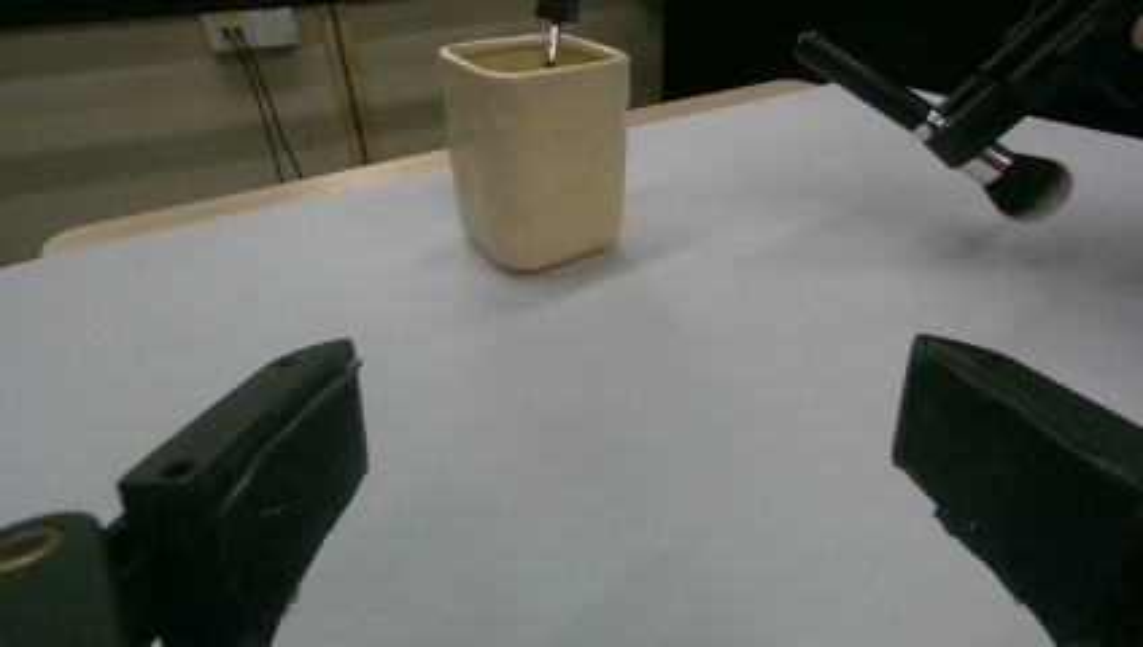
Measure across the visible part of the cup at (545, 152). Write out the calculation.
Real size ~ 9.4 cm
Edges: (452, 158), (624, 147)
Size in the image = sqrt((624 - 452)**2 + (158 - 147)**2) = 172 px
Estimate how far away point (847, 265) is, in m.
0.34
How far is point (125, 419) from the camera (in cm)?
24.1
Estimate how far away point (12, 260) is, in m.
1.15
